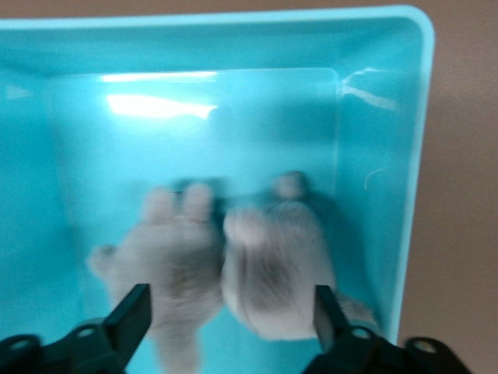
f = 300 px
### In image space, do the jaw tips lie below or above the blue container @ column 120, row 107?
The jaw tips appear below the blue container @ column 120, row 107 in the shot.

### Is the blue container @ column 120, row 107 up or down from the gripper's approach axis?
For pointing at the blue container @ column 120, row 107, the required vertical shift in the gripper's own frame is up.

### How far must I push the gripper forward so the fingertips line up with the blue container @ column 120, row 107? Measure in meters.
Approx. 0.073 m.

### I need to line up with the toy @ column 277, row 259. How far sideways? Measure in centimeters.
Around 2.6 cm to the right.

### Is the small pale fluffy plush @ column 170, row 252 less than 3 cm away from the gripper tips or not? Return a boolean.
false

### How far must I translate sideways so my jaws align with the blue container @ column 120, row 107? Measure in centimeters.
For the blue container @ column 120, row 107: 8.9 cm to the left.

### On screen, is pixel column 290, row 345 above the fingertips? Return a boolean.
False.

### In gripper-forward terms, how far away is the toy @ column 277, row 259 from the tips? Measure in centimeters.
Approximately 1.7 cm.

